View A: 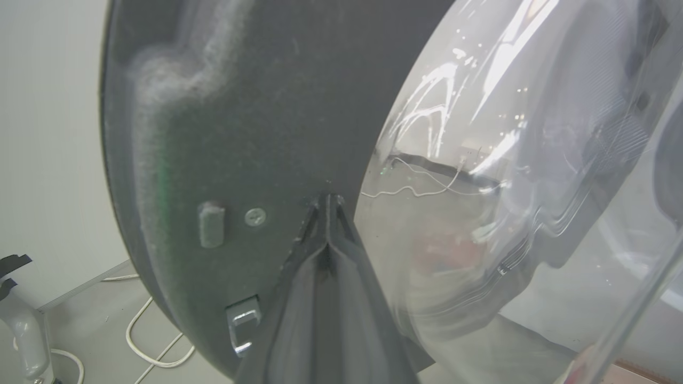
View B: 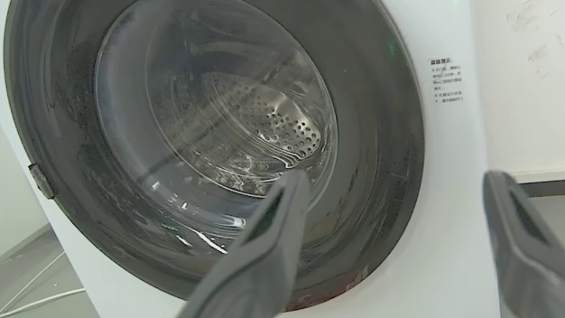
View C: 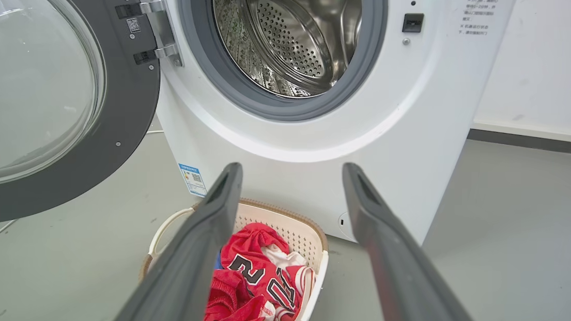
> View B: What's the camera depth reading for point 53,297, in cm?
Maybe 129.6 centimeters.
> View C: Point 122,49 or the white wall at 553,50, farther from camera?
The white wall at 553,50 is more distant.
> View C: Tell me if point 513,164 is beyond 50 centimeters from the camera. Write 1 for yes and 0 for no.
1
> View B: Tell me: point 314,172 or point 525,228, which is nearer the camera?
Point 525,228 is closer to the camera.
